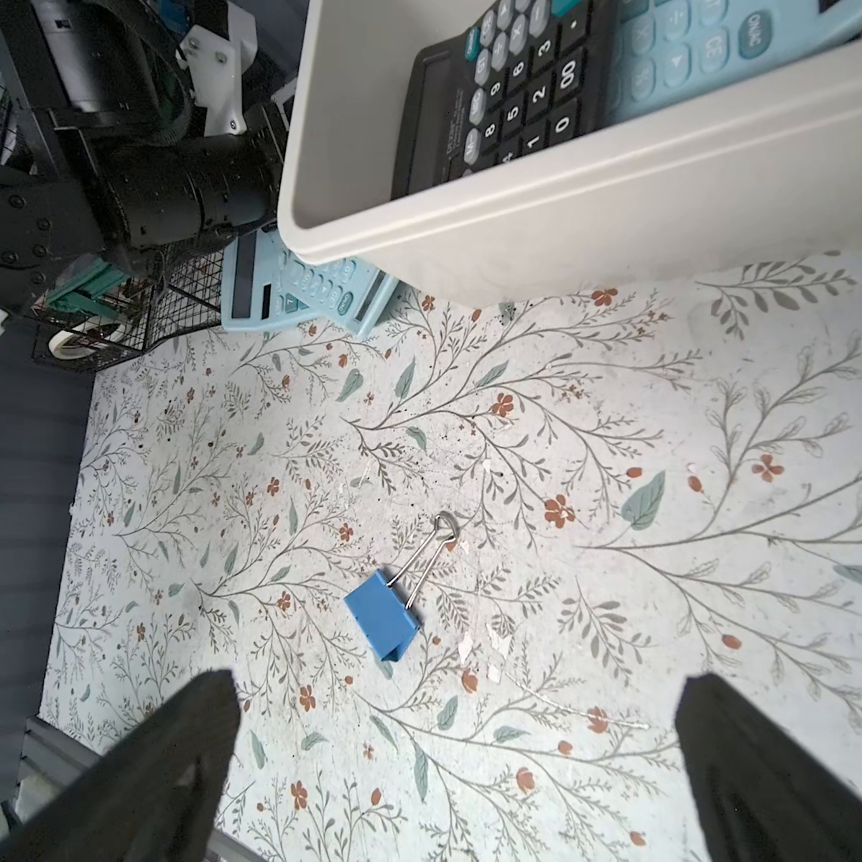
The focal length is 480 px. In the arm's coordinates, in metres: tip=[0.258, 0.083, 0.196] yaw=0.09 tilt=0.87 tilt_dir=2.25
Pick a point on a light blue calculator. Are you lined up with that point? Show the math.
Light blue calculator: at (686, 46)
Spot straight below the gripper: (666, 601)
Error right in the image ≈ 0.042 m
Error up in the image ≈ 0.220 m
Image right, in the arm's axes = (cos(yaw), sin(yaw)) = (cos(0.09), sin(0.09)) = (0.996, 0.090)
Image up, in the arm's axes = (-sin(yaw), cos(yaw)) = (-0.090, 0.996)
Move = error right × image right + error up × image up = 0.042 × (0.996, 0.090) + 0.220 × (-0.090, 0.996) = (0.022, 0.223) m
New position = tip + move = (0.258, 0.083) + (0.022, 0.223) = (0.280, 0.306) m
Distance to move = √(0.022² + 0.223²) = 0.224 m
Lined up (within 0.02 m)? 0.224 ≥ 0.02, so no
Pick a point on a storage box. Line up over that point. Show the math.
Storage box: at (806, 159)
Spot straight below the gripper: (666, 601)
Error right in the image ≈ 0.074 m
Error up in the image ≈ 0.139 m
Image right, in the arm's axes = (cos(yaw), sin(yaw)) = (cos(0.09), sin(0.09)) = (0.996, 0.090)
Image up, in the arm's axes = (-sin(yaw), cos(yaw)) = (-0.090, 0.996)
Move = error right × image right + error up × image up = 0.074 × (0.996, 0.090) + 0.139 × (-0.090, 0.996) = (0.061, 0.145) m
New position = tip + move = (0.258, 0.083) + (0.061, 0.145) = (0.319, 0.228) m
Distance to move = √(0.061² + 0.145²) = 0.157 m
Lined up before moving (within 0.02 m)? 0.157 ≥ 0.02, so no
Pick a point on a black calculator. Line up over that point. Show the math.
Black calculator: at (508, 87)
Spot straight below the gripper: (666, 601)
Error right in the image ≈ -0.036 m
Error up in the image ≈ 0.232 m
Image right, in the arm's axes = (cos(yaw), sin(yaw)) = (cos(0.09), sin(0.09)) = (0.996, 0.090)
Image up, in the arm's axes = (-sin(yaw), cos(yaw)) = (-0.090, 0.996)
Move = error right × image right + error up × image up = -0.036 × (0.996, 0.090) + 0.232 × (-0.090, 0.996) = (-0.057, 0.228) m
New position = tip + move = (0.258, 0.083) + (-0.057, 0.228) = (0.201, 0.311) m
Distance to move = √((-0.057)² + 0.228²) = 0.235 m
Lined up before moving (within 0.02 m)? 0.235 ≥ 0.02, so no
